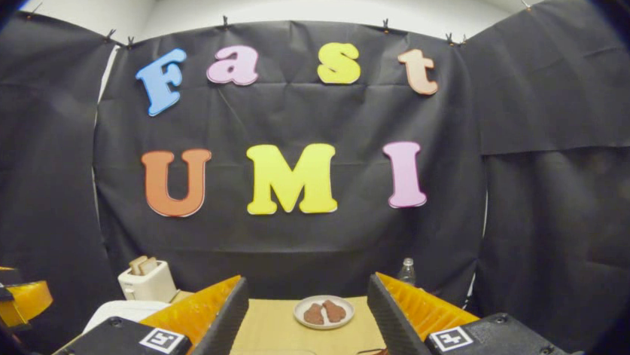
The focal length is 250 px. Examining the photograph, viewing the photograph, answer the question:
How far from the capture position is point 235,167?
35.77 inches

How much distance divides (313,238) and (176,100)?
2.884 ft

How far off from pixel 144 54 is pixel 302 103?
84.4 cm

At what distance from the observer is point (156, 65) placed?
0.83 metres

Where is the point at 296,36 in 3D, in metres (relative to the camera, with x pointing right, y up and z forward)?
(-0.079, 0.778, 0.991)

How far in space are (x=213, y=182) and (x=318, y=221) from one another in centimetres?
44.5

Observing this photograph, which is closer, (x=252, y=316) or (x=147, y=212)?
(x=252, y=316)

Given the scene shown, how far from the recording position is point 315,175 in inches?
37.40

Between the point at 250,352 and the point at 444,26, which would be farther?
the point at 444,26

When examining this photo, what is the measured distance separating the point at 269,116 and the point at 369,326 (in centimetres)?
94.1

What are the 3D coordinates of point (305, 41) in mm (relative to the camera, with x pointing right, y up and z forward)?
(-36, 739, 995)

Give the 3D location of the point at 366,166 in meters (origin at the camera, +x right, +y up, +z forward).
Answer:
(0.211, 0.049, 0.970)

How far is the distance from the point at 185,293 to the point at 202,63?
3.719ft

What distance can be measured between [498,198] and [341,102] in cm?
88.2

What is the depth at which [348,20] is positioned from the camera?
1.12 m

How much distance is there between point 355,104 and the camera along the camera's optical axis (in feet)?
3.28

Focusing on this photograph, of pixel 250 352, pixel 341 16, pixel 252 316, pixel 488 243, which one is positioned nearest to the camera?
pixel 250 352

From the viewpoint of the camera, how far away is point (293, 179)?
93.9cm

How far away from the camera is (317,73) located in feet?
3.24

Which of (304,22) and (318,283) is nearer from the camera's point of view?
(318,283)

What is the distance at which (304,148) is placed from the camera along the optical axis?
95.9cm

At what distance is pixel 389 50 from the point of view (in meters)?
1.06

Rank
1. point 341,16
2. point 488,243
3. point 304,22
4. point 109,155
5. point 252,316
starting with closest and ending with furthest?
point 252,316 < point 109,155 < point 488,243 < point 304,22 < point 341,16
